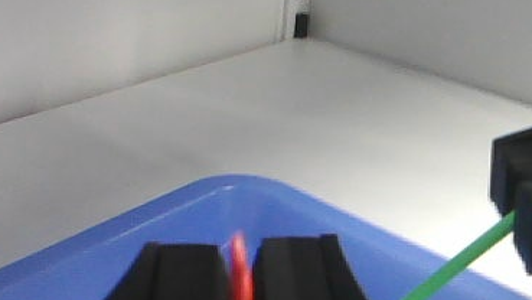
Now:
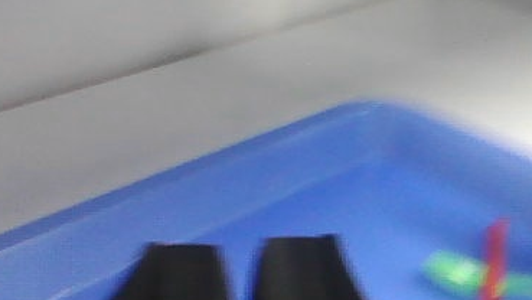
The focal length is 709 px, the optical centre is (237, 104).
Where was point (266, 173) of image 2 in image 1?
[105, 272]
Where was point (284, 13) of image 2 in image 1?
[136, 65]
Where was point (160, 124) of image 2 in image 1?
out of view
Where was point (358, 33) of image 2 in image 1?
[216, 88]
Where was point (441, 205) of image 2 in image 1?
hidden
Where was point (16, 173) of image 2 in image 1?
out of view
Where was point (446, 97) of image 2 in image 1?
[311, 162]
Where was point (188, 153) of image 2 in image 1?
[11, 242]
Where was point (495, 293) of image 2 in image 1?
out of view
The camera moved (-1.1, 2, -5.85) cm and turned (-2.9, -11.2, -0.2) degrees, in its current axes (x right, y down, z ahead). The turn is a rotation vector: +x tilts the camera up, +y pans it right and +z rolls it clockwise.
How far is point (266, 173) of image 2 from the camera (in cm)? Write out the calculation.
Same point in image 1: (105, 272)
Lens distortion: small
Corrected for the turn = (105, 272) rotated by (2.9, 11.2, 0.2) degrees = (245, 232)
Shift in y = 232 - 173 = 59 px
Pixels from centre = 232 - 104 = 128 px
Depth = (focal length * move down - pixels from centre * move ahead) / shift = (709 * 2 - 128 * (-5.85)) / 59 = (1418 - (-748.8)) / 59 = 2166.8 / 59 = 36.7 cm
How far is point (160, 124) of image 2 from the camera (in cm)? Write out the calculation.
Same point in image 1: out of view, so can't triangulate
Depth: about 46.5 cm
